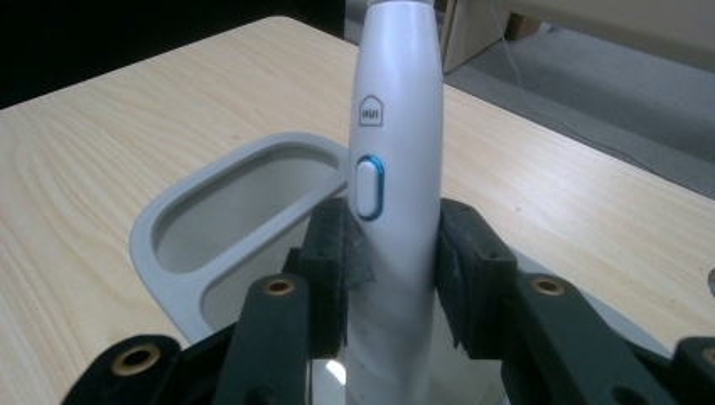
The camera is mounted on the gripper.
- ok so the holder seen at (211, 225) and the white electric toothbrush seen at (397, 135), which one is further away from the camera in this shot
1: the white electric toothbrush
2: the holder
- 2
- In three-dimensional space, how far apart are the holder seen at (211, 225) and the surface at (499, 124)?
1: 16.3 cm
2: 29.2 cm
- 2
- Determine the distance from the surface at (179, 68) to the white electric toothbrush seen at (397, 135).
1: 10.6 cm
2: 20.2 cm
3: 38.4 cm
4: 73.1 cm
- 3
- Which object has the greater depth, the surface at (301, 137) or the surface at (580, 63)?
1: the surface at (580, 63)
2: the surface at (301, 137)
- 1
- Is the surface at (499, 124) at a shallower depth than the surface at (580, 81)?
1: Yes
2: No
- 1
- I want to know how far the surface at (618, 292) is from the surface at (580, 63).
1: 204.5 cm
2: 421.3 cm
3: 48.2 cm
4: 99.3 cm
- 1
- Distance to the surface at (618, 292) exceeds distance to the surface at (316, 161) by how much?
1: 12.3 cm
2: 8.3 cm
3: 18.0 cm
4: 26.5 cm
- 2
